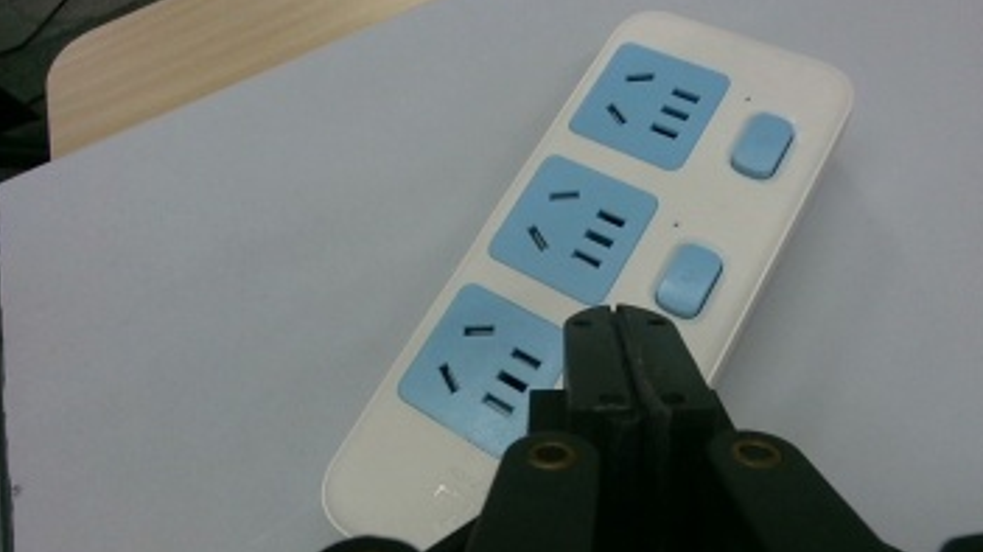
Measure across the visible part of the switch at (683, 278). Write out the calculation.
Real size ~ 1.2 cm
Edge pixels: (664, 269), (709, 291)
Size in the image = sqrt((709 - 664)**2 + (291 - 269)**2) = 50 px
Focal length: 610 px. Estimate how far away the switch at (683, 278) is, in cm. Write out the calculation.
Distance from the camera = focal length * real size / size in the image = 610 * 1.2 / 50 = 14.6 cm
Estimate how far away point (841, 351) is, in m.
0.165
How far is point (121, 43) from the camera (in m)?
0.283
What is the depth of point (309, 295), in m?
0.196
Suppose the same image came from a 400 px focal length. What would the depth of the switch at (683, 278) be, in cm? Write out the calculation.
Distance from the camera = focal length * real size / size in the image = 400 * 1.2 / 50 = 9.6 cm
